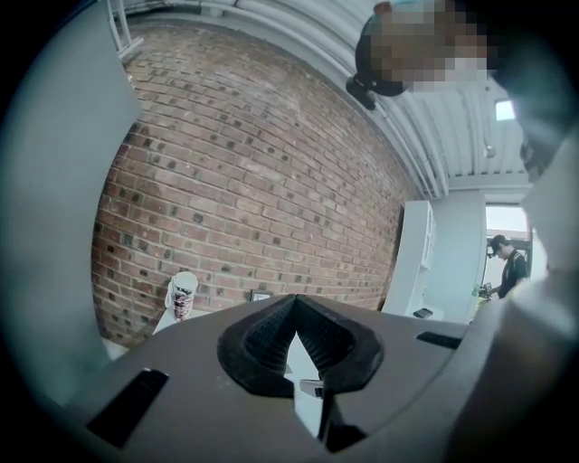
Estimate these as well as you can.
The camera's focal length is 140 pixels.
Of the spot at pixel [184, 206] and the spot at pixel [338, 161], the one sitting further away is the spot at pixel [338, 161].
Looking through the camera, the spot at pixel [327, 110] is about 75.1 cm away.
From the lens, the spot at pixel [334, 167] is about 79.1 cm away.
Between the spot at pixel [405, 269] and the spot at pixel [408, 184], the greater distance from the camera belongs to the spot at pixel [408, 184].
Measured from the camera, the spot at pixel [289, 191] is 65.6 cm away.
As the crow flies, the spot at pixel [338, 161] to the spot at pixel [289, 191] is 43.1 cm.
